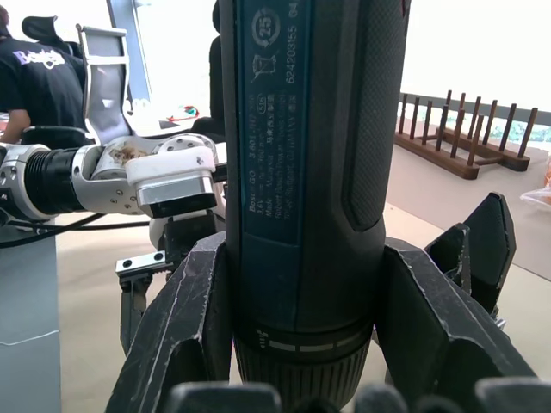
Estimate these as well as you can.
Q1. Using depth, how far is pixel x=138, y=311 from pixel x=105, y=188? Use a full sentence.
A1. The direct distance between pixel x=138, y=311 and pixel x=105, y=188 works out to 12.9 cm.

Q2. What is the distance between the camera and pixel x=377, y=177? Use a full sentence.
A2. Measured from the camera, pixel x=377, y=177 is 6.7 cm away.

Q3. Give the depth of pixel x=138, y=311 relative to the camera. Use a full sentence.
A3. Seen from the camera, pixel x=138, y=311 lies at a depth of 18.0 cm.

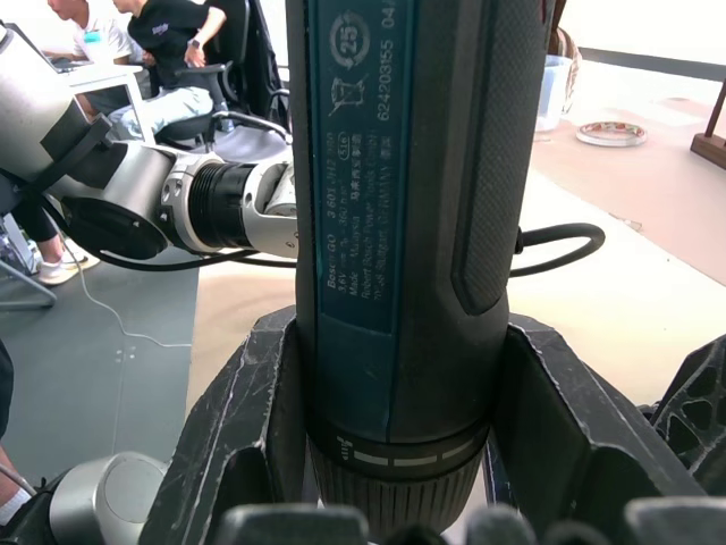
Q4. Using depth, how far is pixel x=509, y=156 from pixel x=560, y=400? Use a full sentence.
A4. The direct distance between pixel x=509, y=156 and pixel x=560, y=400 works out to 3.4 cm.

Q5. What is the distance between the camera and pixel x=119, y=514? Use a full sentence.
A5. Measured from the camera, pixel x=119, y=514 is 33.0 cm away.

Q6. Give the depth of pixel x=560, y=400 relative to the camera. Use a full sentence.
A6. Seen from the camera, pixel x=560, y=400 lies at a depth of 6.2 cm.

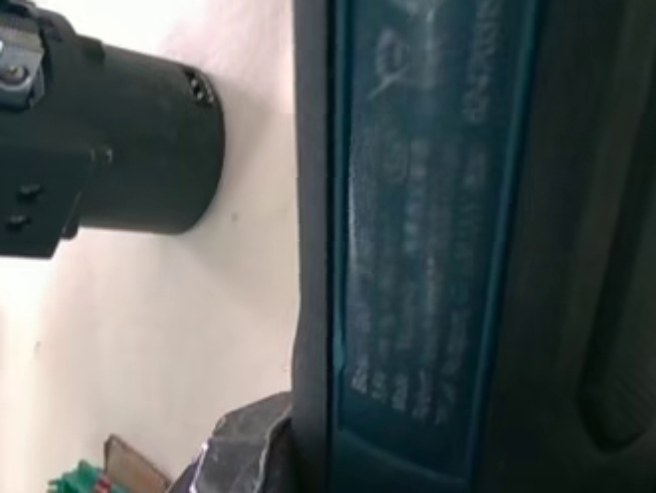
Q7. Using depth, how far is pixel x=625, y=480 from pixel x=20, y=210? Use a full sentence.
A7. The direct distance between pixel x=625, y=480 and pixel x=20, y=210 works out to 16.3 cm.

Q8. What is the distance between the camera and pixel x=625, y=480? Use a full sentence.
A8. Measured from the camera, pixel x=625, y=480 is 6.3 cm away.

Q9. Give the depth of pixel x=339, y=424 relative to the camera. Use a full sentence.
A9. Seen from the camera, pixel x=339, y=424 lies at a depth of 6.6 cm.

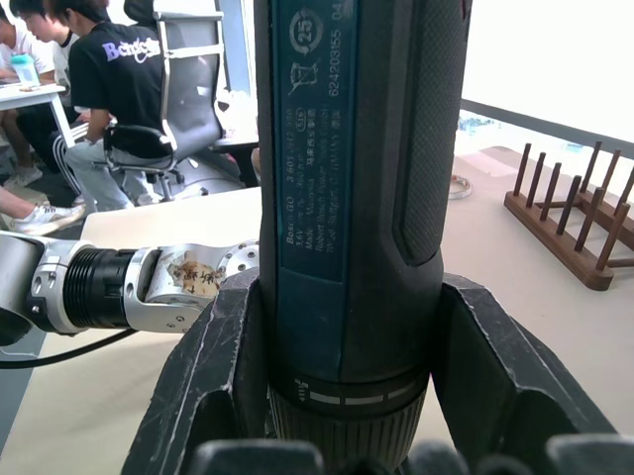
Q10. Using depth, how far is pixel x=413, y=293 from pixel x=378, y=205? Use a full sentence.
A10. The direct distance between pixel x=413, y=293 and pixel x=378, y=205 works out to 1.9 cm.

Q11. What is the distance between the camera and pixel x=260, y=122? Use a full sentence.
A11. Measured from the camera, pixel x=260, y=122 is 6.8 cm away.

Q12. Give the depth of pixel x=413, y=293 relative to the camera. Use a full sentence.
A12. Seen from the camera, pixel x=413, y=293 lies at a depth of 7.1 cm.

